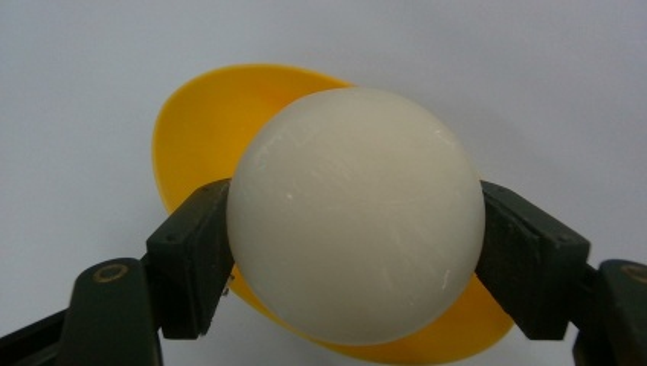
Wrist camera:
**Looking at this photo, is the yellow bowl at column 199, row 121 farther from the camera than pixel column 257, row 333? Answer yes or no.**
no

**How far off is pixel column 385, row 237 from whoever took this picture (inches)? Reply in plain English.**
I'd estimate 2.9 inches.

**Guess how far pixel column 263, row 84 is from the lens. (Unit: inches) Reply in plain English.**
About 4.6 inches.

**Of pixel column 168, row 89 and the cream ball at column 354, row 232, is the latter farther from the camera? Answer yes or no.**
no

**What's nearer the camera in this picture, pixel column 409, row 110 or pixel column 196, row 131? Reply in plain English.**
Pixel column 409, row 110 is nearer the lens.

